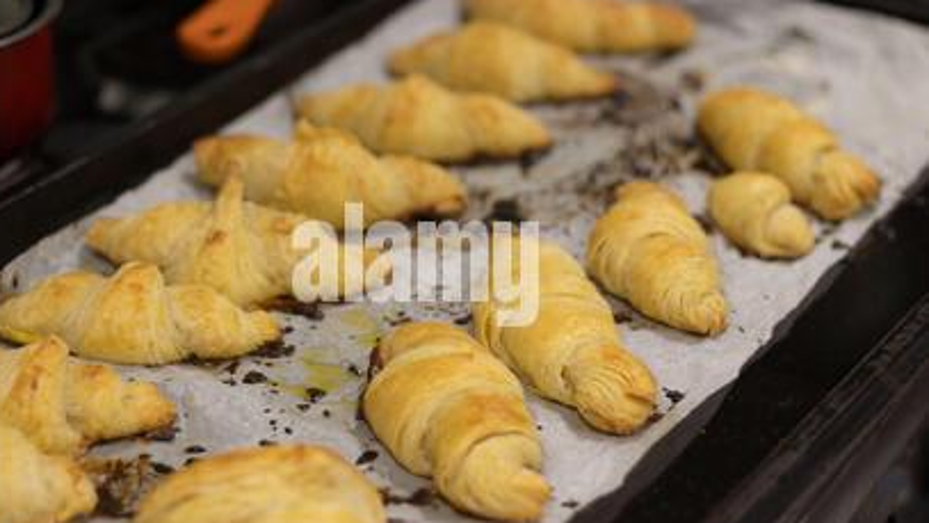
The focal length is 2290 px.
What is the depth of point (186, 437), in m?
0.873
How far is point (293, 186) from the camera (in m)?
1.007
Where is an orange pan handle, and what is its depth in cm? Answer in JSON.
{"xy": [243, 1], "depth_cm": 112.9}
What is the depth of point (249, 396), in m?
0.894
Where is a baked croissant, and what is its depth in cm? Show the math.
Position in the image: (222, 247)
Edge pixels: (90, 229), (364, 268)
Size in pixels = √((364 − 90)² + (268 − 229)²) = 277 px
Real size ≈ 11.6 cm
Distance = focal length × real size ÷ size in pixels = 2290 × 11.6 ÷ 277 = 95.9 cm
